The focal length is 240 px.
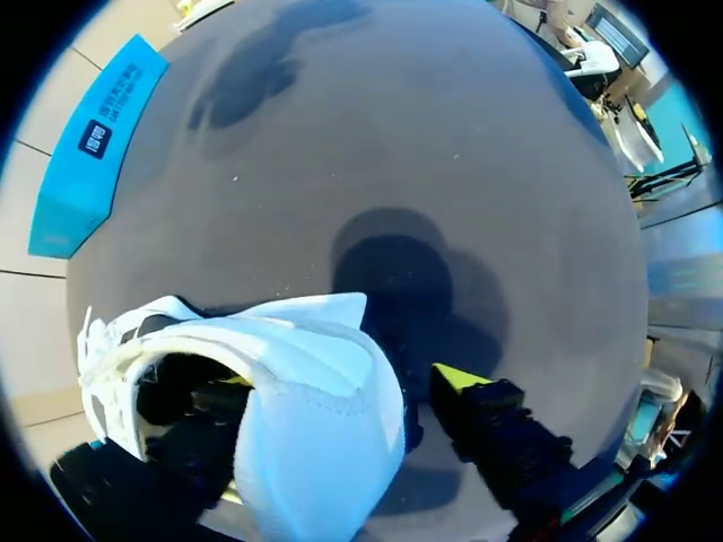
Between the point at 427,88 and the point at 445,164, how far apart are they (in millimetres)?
80

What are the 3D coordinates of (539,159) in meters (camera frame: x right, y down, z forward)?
(0.145, -0.094, 0.134)

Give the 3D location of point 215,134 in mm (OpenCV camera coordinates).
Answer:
(-136, -133, 165)

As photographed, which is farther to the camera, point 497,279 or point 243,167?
point 243,167

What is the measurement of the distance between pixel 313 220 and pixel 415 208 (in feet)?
0.212

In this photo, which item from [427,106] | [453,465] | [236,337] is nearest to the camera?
[236,337]

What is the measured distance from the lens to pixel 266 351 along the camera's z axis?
0.065 m

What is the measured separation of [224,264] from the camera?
0.153 metres

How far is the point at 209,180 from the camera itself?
0.526ft

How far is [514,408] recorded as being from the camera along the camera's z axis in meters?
0.062

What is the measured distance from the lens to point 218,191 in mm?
158

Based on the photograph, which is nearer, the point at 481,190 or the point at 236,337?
the point at 236,337

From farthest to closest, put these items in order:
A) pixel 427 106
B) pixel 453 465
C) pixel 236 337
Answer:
1. pixel 427 106
2. pixel 453 465
3. pixel 236 337

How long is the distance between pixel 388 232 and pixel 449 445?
0.502ft

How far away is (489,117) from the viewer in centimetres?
14.1

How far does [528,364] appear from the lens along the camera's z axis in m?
0.127

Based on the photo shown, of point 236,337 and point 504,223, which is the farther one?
point 504,223

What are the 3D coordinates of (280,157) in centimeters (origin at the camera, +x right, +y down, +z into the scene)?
(-5.8, -8.8, 15.4)

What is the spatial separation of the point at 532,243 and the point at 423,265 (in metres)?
0.083

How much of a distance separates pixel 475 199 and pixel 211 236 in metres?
0.190

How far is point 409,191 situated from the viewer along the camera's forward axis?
0.470 ft

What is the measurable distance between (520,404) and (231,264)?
0.598 feet

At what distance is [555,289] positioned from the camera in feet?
0.421
